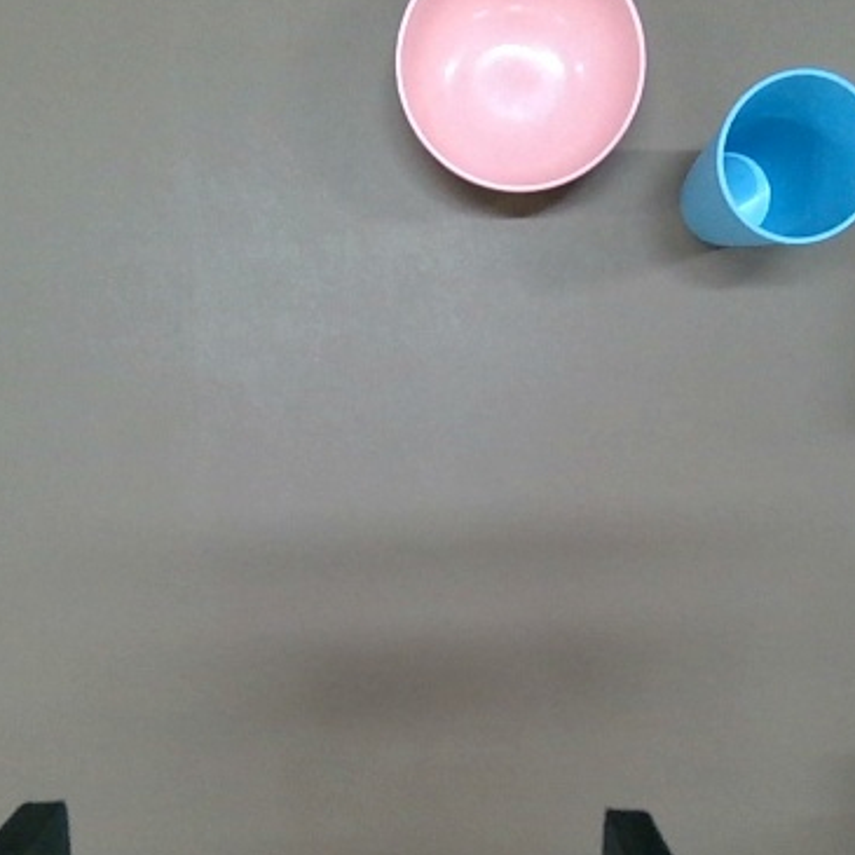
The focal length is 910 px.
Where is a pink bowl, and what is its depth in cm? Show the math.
Position in the image: (521, 36)
Opposite edges: (397, 62), (645, 62)
Size in pixels = 645 - 397 = 248 px
True size ≈ 13.6 cm
Depth = focal length × true size / size in pixels = 910 × 13.6 / 248 = 49.9 cm
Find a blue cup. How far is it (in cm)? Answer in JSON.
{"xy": [790, 167], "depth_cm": 52.0}
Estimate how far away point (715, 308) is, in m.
0.558
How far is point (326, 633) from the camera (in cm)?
58.2
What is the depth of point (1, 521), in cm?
57.3
